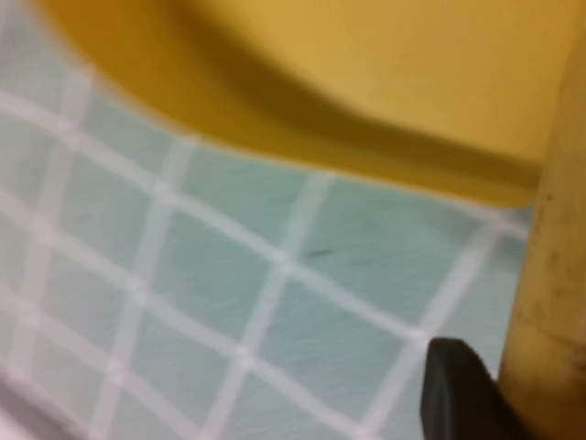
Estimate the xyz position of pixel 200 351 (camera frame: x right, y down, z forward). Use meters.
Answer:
(-0.031, 0.045, 0.200)

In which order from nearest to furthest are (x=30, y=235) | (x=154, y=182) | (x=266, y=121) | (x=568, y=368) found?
1. (x=568, y=368)
2. (x=266, y=121)
3. (x=154, y=182)
4. (x=30, y=235)

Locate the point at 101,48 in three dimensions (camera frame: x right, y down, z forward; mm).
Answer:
(-52, -50, 156)

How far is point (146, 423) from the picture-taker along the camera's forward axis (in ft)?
0.733

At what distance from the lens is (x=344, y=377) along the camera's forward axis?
0.176m

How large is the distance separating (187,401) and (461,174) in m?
0.134

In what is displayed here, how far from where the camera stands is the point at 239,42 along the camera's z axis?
15.6 cm

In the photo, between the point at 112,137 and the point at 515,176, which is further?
the point at 112,137

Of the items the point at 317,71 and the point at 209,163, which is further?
the point at 209,163

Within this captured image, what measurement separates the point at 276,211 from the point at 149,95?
50 mm

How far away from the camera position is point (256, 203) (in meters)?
0.173

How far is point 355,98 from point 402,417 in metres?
0.098

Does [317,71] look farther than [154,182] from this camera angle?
No

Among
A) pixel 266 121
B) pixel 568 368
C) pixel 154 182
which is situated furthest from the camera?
pixel 154 182

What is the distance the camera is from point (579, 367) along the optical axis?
0.257ft

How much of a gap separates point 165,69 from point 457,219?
9.2cm

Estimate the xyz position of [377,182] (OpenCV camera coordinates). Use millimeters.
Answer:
(26, -12, 154)

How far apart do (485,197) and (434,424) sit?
0.199 ft

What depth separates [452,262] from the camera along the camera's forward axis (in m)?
0.151

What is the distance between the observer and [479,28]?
12.8cm

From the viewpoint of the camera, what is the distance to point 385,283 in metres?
0.161

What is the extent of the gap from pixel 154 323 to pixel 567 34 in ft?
0.525

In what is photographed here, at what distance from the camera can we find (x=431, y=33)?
13.3 cm
